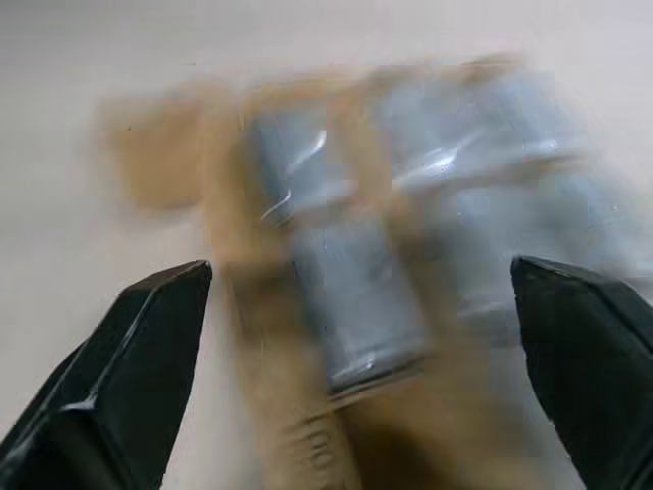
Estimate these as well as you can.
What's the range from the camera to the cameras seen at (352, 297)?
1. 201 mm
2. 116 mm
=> 2
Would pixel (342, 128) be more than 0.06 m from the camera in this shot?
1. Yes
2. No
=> 1
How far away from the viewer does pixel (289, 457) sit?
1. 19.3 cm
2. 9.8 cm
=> 2
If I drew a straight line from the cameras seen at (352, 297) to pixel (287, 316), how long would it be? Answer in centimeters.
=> 1.9 cm
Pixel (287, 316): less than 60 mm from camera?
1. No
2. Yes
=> 1
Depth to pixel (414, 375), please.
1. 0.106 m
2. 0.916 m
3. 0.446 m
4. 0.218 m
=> 1
